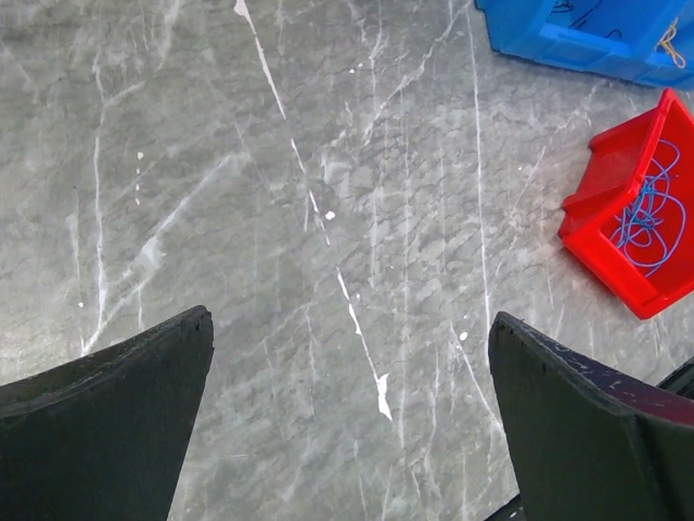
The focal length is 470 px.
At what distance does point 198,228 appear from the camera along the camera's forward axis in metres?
0.300

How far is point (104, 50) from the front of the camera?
11.64 inches

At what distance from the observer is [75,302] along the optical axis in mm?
265

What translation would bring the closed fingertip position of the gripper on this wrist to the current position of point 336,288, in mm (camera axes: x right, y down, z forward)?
(-8, 1, 182)

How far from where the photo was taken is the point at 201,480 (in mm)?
274

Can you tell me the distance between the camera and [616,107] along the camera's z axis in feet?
1.682

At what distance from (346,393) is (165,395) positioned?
217mm

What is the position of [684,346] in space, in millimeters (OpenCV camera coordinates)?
(370, 94, 489)

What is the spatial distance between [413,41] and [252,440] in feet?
1.118

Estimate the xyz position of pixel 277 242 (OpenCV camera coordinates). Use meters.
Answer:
(-0.047, -0.012, 0.320)

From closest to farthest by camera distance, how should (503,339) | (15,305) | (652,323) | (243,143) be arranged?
(503,339), (15,305), (243,143), (652,323)

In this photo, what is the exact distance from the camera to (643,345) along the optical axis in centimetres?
45.9

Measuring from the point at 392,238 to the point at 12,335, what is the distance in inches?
9.53

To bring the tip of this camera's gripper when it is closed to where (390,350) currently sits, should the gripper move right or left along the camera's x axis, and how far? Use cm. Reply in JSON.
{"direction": "right", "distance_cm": 3.1}

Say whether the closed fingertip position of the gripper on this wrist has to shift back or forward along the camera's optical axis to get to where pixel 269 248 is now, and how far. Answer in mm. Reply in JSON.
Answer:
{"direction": "forward", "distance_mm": 167}

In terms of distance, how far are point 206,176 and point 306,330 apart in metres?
0.120

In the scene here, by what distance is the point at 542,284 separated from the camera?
41.6 centimetres

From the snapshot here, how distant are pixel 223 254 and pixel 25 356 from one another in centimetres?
11.7

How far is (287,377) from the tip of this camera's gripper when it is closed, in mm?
171

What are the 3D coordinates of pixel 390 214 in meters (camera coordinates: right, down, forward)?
(0.034, -0.035, 0.361)

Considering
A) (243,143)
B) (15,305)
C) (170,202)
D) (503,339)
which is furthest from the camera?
(243,143)

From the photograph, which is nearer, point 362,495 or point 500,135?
point 362,495

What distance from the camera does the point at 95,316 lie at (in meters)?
0.268

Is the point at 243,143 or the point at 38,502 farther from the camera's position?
the point at 243,143

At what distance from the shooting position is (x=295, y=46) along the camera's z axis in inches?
13.91

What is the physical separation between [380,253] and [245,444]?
0.159m
